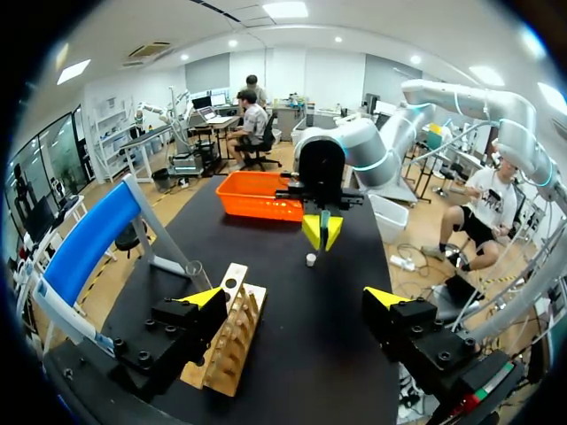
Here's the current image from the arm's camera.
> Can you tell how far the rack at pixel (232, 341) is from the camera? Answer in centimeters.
Estimated at 24.4 centimeters.
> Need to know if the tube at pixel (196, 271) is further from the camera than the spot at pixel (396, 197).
no
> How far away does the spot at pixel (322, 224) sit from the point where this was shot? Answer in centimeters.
It's roughly 21.4 centimeters from the lens.
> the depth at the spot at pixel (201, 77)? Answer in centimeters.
403.1 centimeters or so.
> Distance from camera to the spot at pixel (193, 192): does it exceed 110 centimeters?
yes
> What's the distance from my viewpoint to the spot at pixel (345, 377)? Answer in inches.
It's roughly 9.7 inches from the lens.
